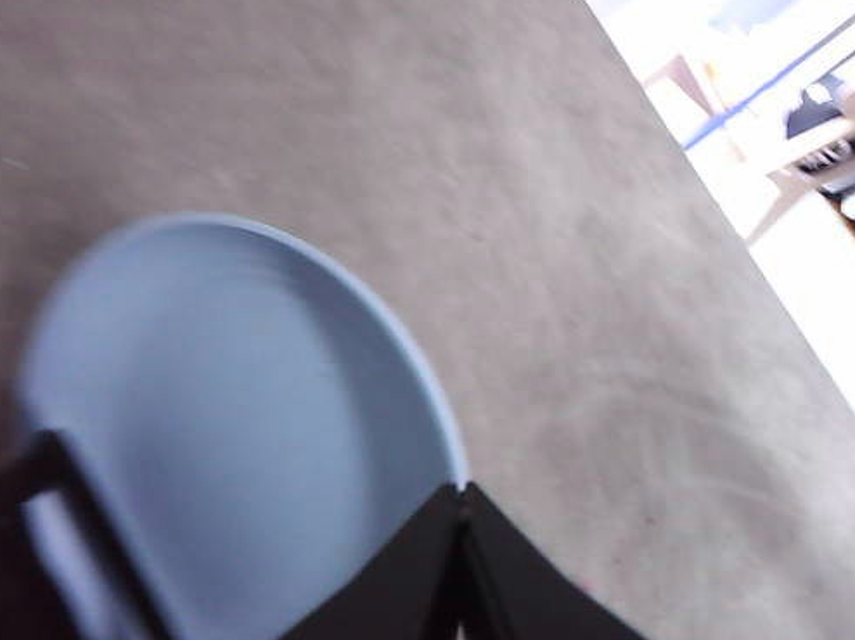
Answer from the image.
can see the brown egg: No
